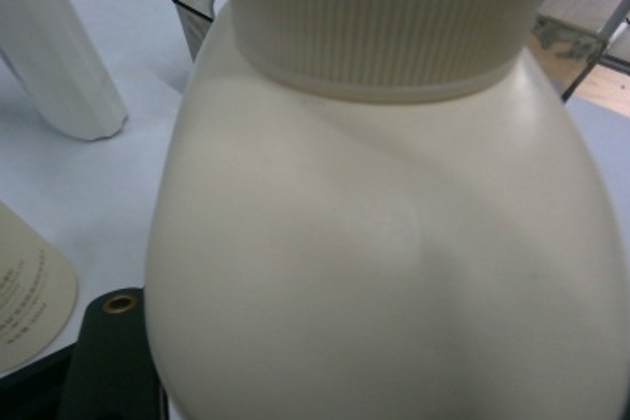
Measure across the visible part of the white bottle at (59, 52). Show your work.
Physical size ≈ 5.8 cm
Opposite edges: (20, 80), (86, 33)
Apparent size = sqrt((86 - 20)^2 + (80 - 33)^2) = 81 px
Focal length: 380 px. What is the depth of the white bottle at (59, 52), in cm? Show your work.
Depth = focal length * physical size / apparent size = 380 * 5.8 / 81 = 27.2 cm
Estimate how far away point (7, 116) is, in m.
0.328
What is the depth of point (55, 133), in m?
0.314
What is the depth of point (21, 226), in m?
0.195
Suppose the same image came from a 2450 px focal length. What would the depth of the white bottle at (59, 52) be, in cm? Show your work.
Depth = focal length * physical size / apparent size = 2450 * 5.8 / 81 = 175.4 cm
